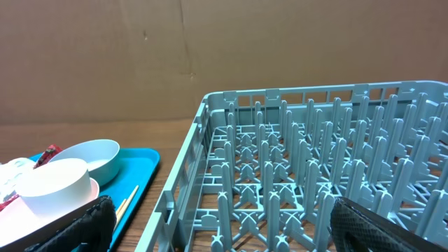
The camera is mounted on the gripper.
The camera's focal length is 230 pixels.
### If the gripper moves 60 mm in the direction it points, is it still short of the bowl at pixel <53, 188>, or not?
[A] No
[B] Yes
[B] Yes

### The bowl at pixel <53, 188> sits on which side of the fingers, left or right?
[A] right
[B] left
[B] left

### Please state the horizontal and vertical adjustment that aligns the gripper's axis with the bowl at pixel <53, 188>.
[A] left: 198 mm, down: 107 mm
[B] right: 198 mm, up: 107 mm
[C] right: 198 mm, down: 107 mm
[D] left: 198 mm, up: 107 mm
[A] left: 198 mm, down: 107 mm

